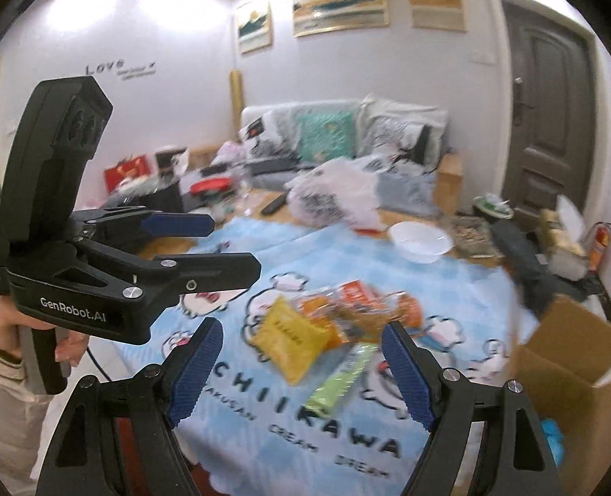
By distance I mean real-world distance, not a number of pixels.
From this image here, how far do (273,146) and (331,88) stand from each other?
26.58 inches

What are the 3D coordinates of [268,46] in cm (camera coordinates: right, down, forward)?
(-31.3, -182.2, 165.6)

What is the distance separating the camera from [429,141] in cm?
131.6

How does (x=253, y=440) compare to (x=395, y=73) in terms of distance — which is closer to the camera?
(x=253, y=440)

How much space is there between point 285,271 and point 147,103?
188.3cm

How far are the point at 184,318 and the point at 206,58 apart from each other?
2354mm

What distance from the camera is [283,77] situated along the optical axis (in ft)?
5.80

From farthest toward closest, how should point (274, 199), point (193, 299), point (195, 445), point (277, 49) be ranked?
point (277, 49) > point (274, 199) > point (193, 299) > point (195, 445)

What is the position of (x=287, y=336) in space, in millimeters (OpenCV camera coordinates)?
(-21, 109, 294)

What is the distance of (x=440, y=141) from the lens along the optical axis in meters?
1.30

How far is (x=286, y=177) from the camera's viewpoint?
1495 mm

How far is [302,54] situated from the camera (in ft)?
5.16

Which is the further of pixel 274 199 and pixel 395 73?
pixel 395 73

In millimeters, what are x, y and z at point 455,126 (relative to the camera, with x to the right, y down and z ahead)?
(1013, -824, 1297)

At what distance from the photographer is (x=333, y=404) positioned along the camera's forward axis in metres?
0.23

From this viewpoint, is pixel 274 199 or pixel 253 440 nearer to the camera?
pixel 253 440

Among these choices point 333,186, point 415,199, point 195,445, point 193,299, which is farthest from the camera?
point 415,199

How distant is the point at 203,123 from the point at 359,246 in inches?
80.34

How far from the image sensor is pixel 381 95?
1.47 metres

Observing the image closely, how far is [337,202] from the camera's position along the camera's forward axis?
0.52 m

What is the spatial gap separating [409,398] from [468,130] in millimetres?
1800

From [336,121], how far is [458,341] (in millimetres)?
1608

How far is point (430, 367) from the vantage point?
0.08 m
